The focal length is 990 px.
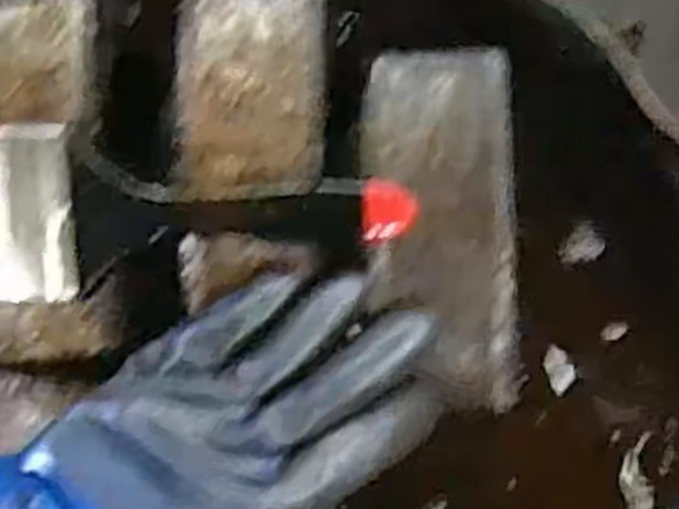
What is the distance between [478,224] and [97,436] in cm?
17.2

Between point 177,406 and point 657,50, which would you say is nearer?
point 177,406

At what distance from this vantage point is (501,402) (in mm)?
429

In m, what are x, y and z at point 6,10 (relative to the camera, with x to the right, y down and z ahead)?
(-0.138, -0.102, 0.425)

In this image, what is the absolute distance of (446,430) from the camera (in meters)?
0.525

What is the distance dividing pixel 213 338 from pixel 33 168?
0.314 feet

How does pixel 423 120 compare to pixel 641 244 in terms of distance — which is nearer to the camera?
pixel 423 120

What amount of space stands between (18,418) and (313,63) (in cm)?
20.1

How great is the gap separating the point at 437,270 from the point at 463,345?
0.034 metres

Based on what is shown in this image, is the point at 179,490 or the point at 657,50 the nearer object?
the point at 179,490

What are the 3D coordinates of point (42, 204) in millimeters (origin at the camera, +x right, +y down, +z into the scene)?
(-114, -20, 397)

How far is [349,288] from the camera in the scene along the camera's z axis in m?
0.412

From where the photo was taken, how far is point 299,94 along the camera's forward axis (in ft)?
1.343

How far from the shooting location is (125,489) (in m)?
0.392

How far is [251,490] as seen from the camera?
1.264 feet

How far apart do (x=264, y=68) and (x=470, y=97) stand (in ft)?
0.282

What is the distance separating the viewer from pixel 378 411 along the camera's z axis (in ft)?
1.336

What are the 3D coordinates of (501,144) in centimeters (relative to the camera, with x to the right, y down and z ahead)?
(6.7, -4.5, 39.9)

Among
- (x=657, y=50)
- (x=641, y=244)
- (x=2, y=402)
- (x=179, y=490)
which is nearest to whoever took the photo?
(x=179, y=490)

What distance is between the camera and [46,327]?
1.482 feet

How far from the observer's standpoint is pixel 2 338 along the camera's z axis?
448 millimetres

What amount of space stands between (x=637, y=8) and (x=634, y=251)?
33.1 centimetres

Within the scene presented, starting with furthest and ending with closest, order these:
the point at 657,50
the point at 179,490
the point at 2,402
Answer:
the point at 657,50
the point at 2,402
the point at 179,490
